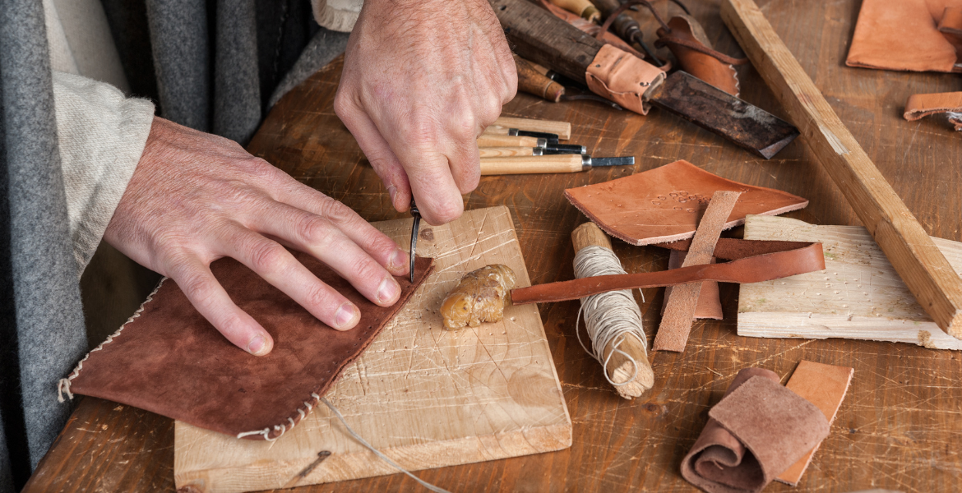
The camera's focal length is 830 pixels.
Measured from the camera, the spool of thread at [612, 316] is 461mm away.
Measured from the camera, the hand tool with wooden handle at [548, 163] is 614mm away.
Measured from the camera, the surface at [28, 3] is 440mm away.
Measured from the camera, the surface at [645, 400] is 449mm away.
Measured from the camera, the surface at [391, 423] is 429mm away.
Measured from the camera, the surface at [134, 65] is 694mm away.
